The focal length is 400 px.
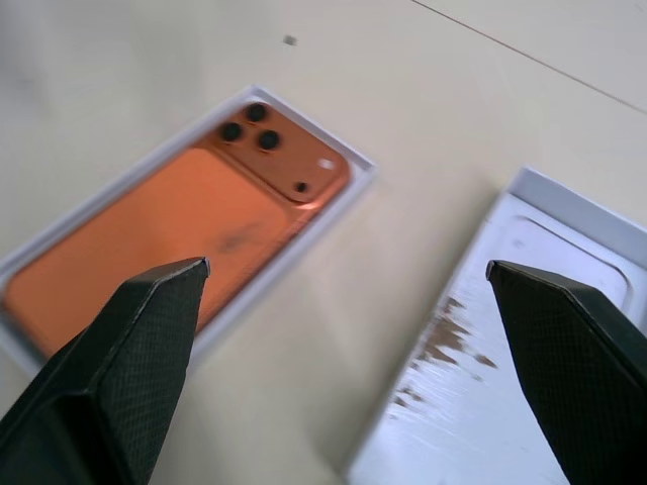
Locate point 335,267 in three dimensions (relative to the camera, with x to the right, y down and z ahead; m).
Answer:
(0.009, 0.013, 0.205)

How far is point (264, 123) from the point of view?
0.712 feet

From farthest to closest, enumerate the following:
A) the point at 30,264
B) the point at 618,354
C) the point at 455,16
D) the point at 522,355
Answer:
1. the point at 455,16
2. the point at 30,264
3. the point at 522,355
4. the point at 618,354

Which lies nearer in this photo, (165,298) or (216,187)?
(165,298)

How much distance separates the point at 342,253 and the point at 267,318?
0.052 metres

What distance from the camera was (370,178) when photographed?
23.1 cm

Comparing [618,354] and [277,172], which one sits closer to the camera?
[618,354]

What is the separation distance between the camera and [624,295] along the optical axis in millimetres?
208

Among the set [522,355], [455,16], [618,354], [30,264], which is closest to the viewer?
[618,354]

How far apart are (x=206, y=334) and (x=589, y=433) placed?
0.142 meters

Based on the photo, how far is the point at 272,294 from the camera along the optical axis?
196mm

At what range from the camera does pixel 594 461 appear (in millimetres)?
63

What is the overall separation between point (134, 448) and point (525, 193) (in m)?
0.227

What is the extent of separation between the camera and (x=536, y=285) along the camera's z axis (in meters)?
0.080

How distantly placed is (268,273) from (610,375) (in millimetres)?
142

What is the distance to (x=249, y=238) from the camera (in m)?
0.182

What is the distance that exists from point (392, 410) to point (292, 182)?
11.4 centimetres

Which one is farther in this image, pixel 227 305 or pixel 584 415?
pixel 227 305

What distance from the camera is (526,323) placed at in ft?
0.272

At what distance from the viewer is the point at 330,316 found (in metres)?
0.192

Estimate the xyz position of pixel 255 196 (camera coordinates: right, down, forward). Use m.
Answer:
(-0.031, -0.022, 0.195)

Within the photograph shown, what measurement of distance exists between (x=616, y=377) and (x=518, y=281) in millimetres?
30

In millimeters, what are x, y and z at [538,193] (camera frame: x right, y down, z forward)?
(124, -27, 224)
